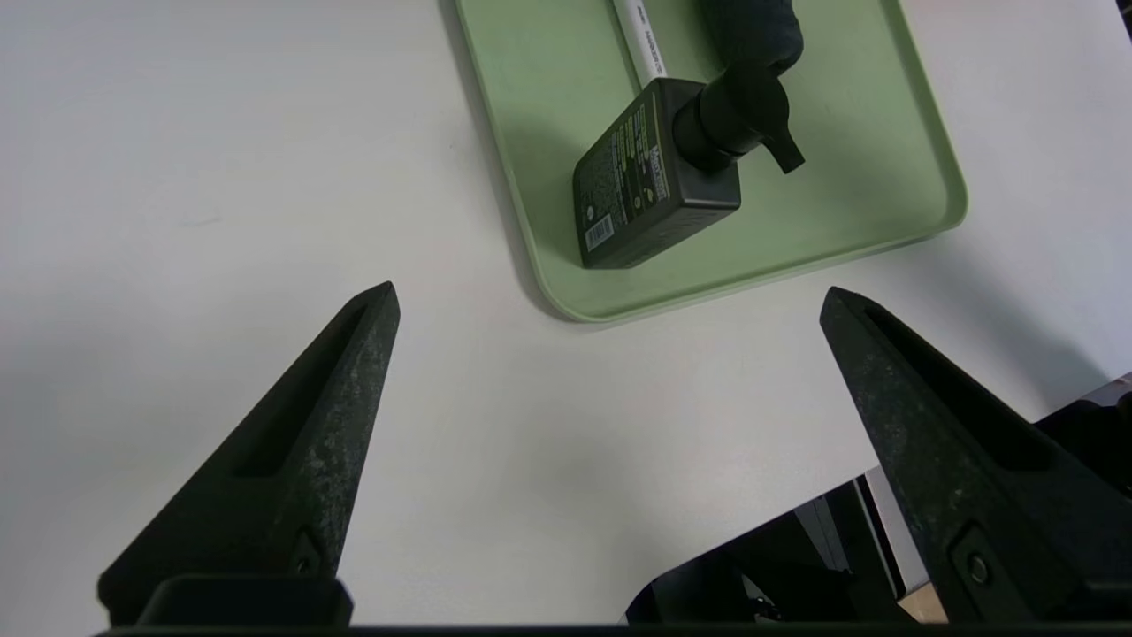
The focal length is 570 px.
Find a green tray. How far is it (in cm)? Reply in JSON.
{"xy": [874, 195], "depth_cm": 43.0}
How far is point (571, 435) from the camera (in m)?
0.309
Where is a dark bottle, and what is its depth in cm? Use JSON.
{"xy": [654, 173], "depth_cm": 24.9}
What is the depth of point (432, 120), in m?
0.314
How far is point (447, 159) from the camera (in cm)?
31.3
